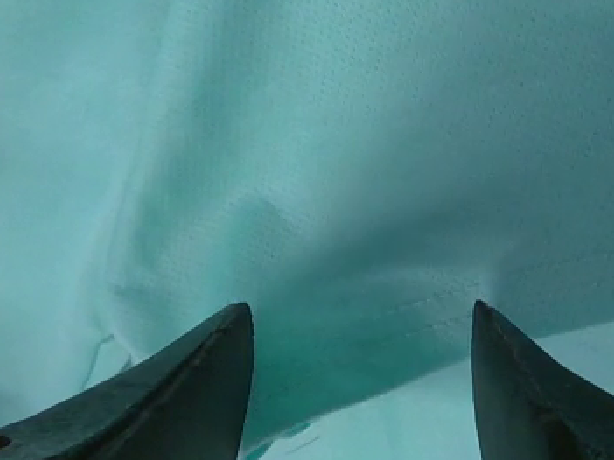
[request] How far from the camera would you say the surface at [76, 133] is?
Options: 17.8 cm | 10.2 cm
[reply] 17.8 cm
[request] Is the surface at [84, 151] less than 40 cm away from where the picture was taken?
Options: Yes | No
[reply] Yes
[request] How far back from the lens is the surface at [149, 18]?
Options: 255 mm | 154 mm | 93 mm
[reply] 154 mm
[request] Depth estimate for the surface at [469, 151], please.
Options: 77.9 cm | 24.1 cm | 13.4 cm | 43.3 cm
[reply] 13.4 cm
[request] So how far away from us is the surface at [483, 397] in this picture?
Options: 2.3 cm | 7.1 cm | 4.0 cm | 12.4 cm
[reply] 12.4 cm
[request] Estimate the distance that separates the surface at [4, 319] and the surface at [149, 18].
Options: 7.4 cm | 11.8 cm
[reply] 11.8 cm
